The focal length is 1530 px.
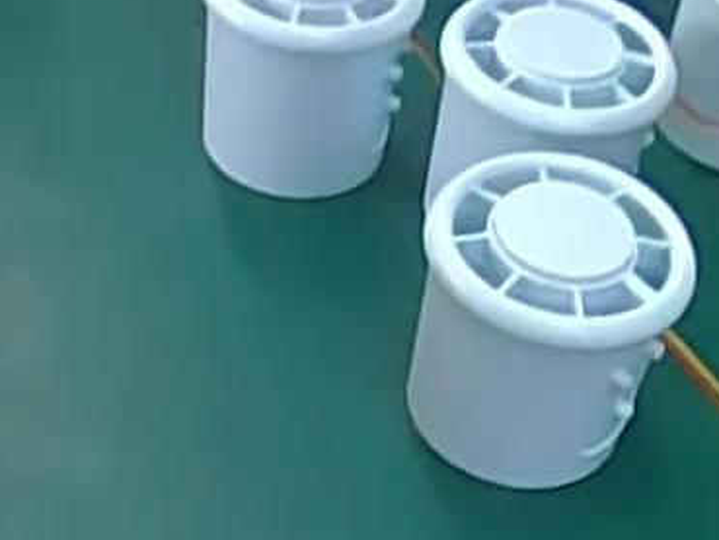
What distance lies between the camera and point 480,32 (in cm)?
39.1

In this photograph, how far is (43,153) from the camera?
0.42 m

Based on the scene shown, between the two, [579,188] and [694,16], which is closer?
[579,188]

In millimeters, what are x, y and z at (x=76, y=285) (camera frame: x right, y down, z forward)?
(-71, 4, 381)

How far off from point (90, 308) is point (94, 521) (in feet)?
0.21

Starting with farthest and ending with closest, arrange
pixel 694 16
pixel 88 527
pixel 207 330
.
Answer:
pixel 694 16 > pixel 207 330 > pixel 88 527

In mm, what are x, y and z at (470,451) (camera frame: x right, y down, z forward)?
(25, 42, 355)

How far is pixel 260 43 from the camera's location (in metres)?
0.39

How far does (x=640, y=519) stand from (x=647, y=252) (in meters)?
0.06

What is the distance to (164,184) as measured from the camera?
404 mm

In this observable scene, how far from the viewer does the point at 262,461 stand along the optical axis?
0.35 meters

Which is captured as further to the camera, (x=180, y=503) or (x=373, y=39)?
(x=373, y=39)

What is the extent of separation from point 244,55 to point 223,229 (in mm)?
46

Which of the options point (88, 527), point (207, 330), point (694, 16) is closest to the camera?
point (88, 527)

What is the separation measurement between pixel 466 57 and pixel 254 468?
0.12 metres

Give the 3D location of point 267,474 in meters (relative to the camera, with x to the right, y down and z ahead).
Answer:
(-0.021, 0.046, 0.345)

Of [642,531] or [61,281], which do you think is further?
[61,281]

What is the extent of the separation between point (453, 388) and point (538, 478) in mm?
32

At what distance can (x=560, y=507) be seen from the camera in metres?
0.36

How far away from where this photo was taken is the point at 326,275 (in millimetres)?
399

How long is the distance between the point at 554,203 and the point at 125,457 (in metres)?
0.11

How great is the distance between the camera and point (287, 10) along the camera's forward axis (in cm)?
39.1

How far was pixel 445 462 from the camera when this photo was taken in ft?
1.18
